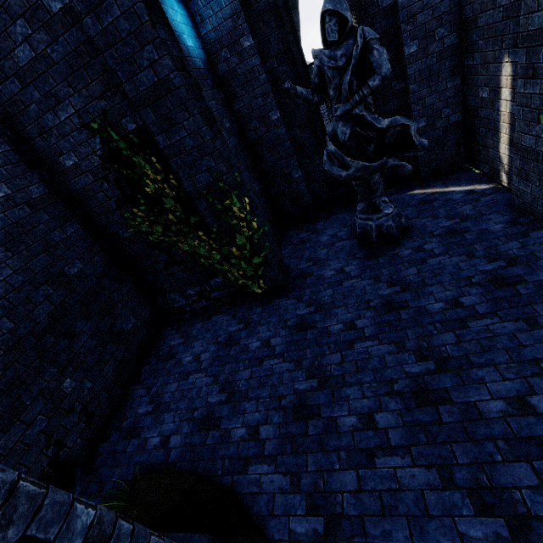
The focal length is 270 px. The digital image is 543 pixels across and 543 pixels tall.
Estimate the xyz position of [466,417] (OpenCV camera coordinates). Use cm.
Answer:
(202, 151, 282)

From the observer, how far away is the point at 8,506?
1.46 meters

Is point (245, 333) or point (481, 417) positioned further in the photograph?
point (245, 333)

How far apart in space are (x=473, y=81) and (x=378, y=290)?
4.89 m

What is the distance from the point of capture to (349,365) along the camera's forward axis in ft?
12.6

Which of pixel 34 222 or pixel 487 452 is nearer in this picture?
pixel 487 452

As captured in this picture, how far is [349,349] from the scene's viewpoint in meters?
4.03

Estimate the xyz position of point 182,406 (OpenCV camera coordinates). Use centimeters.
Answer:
(-147, 224, 449)

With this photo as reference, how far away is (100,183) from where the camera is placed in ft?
16.6

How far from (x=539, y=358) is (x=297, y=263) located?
4.38 metres

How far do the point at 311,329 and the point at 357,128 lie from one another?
3.53 meters

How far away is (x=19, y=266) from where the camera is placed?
426 cm

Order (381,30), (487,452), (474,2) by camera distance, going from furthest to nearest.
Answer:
(381,30) > (474,2) > (487,452)

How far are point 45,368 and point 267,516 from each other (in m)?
3.86

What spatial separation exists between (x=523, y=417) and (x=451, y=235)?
3328 mm

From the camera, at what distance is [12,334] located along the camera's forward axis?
12.9ft

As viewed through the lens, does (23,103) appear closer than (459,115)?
Yes

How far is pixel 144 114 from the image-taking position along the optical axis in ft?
13.3

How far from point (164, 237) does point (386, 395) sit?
4.66 meters

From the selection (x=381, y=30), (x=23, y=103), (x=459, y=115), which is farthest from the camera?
(x=459, y=115)

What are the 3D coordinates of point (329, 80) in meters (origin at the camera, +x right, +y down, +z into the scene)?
(0.96, -3.17, 4.49)

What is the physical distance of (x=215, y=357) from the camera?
5105mm

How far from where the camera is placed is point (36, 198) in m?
4.78
